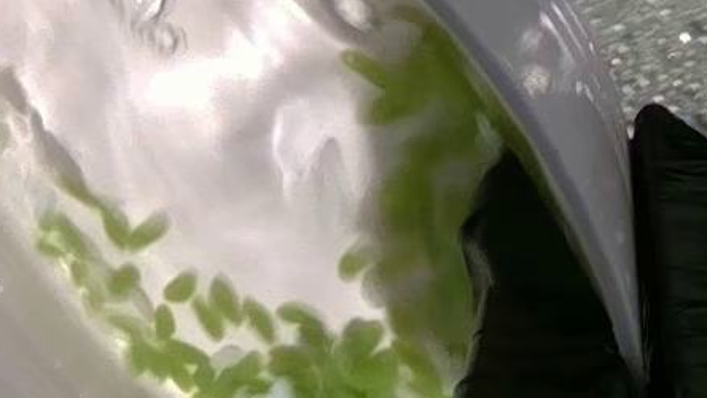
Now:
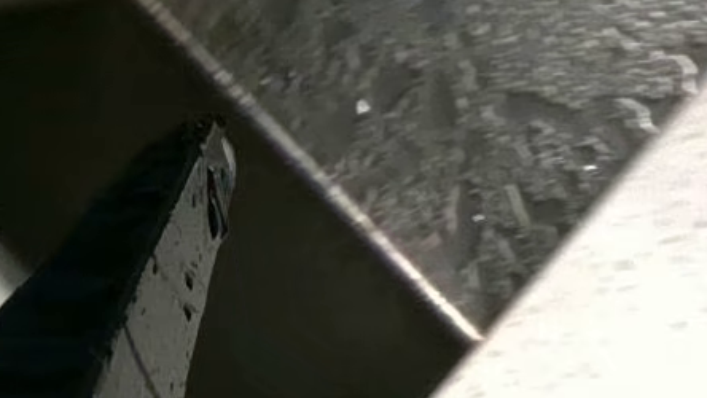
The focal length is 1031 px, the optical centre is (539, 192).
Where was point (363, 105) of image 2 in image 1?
hidden
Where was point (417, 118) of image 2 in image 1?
hidden
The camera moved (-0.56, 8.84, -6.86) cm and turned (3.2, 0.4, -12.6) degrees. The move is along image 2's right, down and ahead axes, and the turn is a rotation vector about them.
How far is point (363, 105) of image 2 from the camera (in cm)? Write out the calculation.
Same point in image 1: hidden, so can't triangulate
Depth by eye ≈ 65.8 cm
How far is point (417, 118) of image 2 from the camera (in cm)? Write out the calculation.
Same point in image 1: hidden, so can't triangulate
Depth by eye ≈ 64.2 cm
